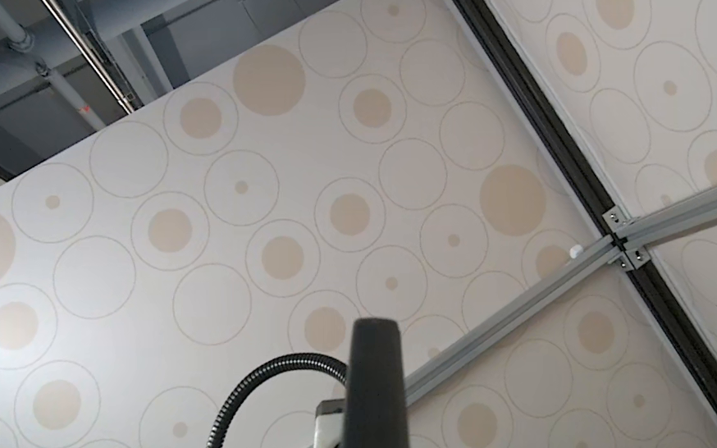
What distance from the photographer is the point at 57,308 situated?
0.751 metres

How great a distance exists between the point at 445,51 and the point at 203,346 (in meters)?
0.552

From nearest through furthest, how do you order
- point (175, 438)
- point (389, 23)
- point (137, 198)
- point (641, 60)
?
point (641, 60)
point (175, 438)
point (137, 198)
point (389, 23)

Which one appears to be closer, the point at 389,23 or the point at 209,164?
the point at 209,164

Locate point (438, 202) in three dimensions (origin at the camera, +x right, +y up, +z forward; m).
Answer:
(0.123, 0.029, 0.825)

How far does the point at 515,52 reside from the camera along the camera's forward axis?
33.76 inches

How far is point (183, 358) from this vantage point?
2.462 ft

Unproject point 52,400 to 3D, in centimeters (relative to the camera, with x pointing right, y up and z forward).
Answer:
(-39.3, -21.4, 72.7)

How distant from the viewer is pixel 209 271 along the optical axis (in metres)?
0.777

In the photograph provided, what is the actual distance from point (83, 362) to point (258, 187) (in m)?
0.315

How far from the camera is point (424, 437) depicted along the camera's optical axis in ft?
2.462

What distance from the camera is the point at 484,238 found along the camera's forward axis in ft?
2.686

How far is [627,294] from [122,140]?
2.527 feet

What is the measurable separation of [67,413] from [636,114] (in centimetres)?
81.4

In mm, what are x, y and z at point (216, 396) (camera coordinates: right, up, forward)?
(-188, -218, 743)

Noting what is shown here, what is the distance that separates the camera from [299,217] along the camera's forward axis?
2.633ft

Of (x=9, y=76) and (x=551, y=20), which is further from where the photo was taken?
(x=9, y=76)

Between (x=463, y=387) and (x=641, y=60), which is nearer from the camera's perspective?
(x=641, y=60)

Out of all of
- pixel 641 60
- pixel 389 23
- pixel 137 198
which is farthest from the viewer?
pixel 389 23

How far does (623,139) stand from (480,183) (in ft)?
0.676

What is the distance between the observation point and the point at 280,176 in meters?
0.813

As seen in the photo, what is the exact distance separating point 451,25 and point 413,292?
40.7 cm

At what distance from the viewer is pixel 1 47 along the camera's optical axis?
2355mm
